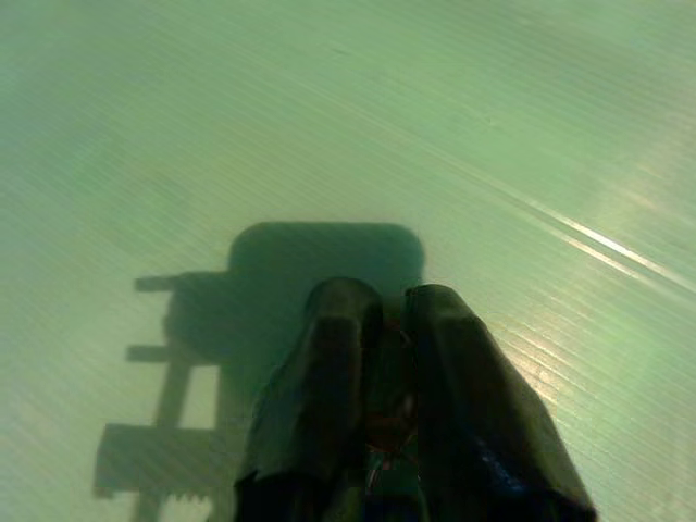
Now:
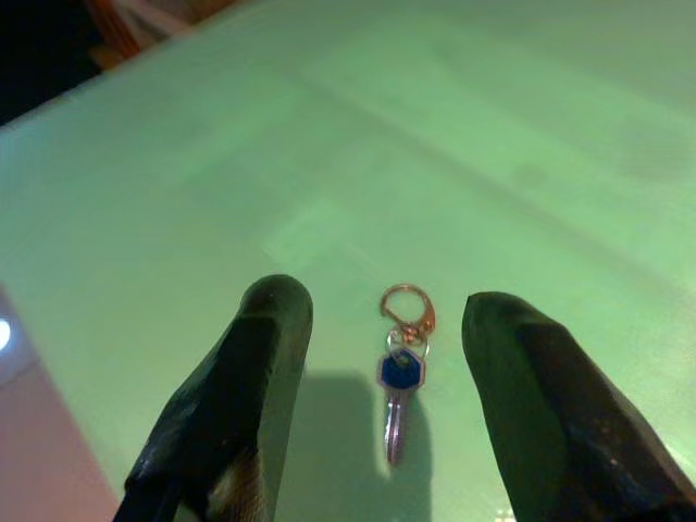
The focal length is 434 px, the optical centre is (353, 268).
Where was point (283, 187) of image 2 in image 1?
out of view
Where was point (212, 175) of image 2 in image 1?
out of view
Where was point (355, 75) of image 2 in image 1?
out of view
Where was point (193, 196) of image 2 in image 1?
out of view
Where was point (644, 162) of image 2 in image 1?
out of view
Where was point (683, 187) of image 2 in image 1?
out of view
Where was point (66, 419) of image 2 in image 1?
out of view
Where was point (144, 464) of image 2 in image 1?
on the gripper
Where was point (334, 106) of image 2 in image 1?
out of view
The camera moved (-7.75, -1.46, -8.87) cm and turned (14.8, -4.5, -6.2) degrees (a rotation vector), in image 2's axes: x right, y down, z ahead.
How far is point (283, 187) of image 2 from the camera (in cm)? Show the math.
Match in image 1: out of view, so can't triangulate
Estimated depth ~ 25.2 cm
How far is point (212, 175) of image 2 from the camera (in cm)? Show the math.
Match in image 1: out of view, so can't triangulate
Estimated depth ~ 26.3 cm
